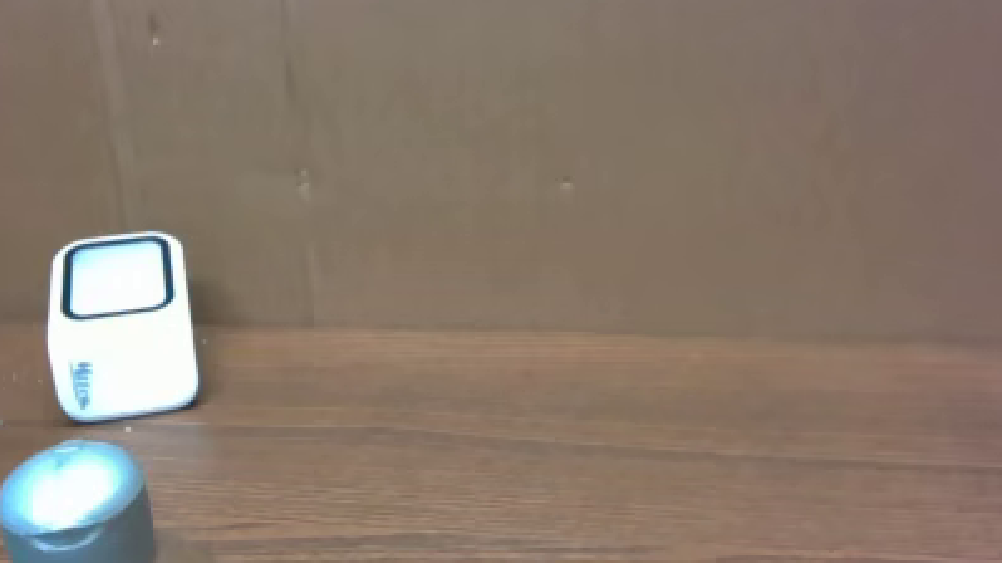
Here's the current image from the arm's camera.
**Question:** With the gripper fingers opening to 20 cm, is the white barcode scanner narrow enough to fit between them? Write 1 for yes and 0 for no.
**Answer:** 1

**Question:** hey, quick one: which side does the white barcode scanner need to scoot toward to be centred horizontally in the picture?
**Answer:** Right.

